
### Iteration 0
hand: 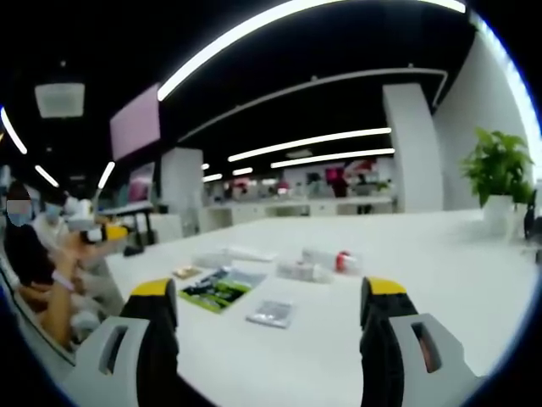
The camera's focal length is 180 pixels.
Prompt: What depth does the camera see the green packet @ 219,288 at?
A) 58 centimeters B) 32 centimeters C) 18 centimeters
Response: B

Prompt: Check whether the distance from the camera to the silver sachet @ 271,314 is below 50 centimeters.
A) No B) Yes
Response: B

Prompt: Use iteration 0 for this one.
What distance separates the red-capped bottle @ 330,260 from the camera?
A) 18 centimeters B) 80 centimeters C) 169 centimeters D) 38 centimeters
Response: D


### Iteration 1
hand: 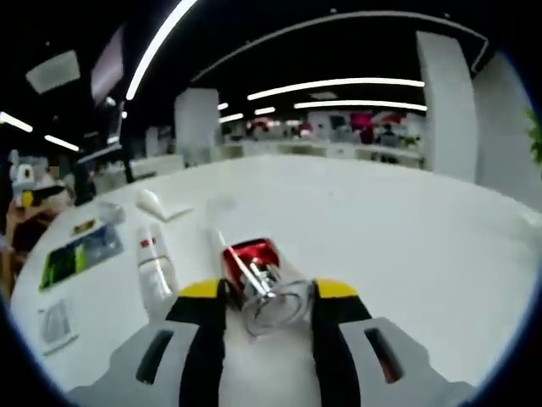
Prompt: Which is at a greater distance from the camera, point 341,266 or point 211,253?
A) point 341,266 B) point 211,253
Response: B


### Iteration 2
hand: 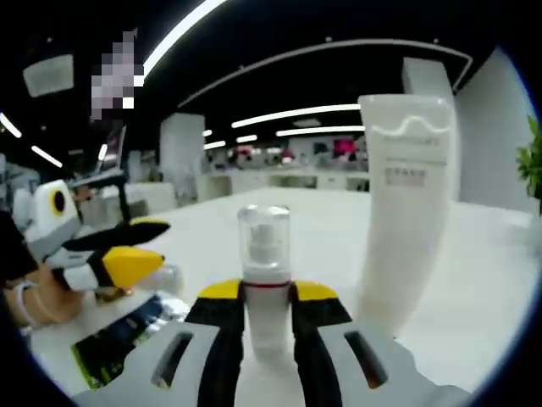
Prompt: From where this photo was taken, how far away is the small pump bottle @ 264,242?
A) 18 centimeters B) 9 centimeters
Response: B

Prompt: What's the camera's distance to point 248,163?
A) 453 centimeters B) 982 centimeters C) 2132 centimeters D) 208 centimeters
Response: A

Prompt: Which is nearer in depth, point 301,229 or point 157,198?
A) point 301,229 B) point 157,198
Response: A

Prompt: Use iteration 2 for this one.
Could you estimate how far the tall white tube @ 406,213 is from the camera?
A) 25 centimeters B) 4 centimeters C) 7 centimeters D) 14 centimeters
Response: C

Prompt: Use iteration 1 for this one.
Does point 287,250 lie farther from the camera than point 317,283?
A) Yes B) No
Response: A


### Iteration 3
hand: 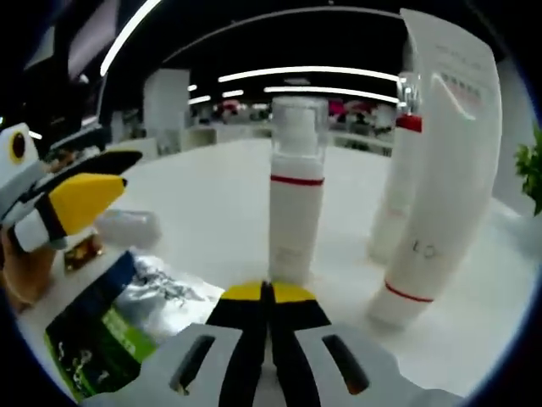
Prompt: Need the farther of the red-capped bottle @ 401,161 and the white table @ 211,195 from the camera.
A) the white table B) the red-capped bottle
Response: A

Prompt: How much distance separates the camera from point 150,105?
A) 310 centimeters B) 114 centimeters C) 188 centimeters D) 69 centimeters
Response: A

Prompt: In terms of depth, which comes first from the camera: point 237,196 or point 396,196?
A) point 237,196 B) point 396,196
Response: B

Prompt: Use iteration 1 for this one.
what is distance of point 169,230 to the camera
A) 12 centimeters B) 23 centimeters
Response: B

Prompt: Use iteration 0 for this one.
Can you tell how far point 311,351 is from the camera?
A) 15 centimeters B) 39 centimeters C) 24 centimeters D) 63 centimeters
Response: A

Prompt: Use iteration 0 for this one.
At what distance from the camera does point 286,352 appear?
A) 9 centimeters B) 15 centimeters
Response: B

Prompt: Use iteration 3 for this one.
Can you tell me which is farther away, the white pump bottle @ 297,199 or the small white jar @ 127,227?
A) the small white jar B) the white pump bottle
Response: A

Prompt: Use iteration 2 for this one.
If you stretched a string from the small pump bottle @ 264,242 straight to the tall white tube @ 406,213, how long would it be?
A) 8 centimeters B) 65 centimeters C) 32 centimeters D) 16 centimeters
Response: A

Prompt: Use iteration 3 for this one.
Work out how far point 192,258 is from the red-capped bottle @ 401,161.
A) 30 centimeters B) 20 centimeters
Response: B

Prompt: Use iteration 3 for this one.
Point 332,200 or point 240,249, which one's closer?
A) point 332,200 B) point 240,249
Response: B

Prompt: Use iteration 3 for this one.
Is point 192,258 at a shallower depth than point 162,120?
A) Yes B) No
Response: A

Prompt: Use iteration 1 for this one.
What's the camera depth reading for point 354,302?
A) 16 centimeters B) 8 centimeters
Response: B

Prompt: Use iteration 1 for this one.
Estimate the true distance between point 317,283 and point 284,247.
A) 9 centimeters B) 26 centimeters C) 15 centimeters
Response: A

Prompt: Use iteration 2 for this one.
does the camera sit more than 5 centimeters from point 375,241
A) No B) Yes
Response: B

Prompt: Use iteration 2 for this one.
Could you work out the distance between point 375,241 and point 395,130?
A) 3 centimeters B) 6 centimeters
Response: B

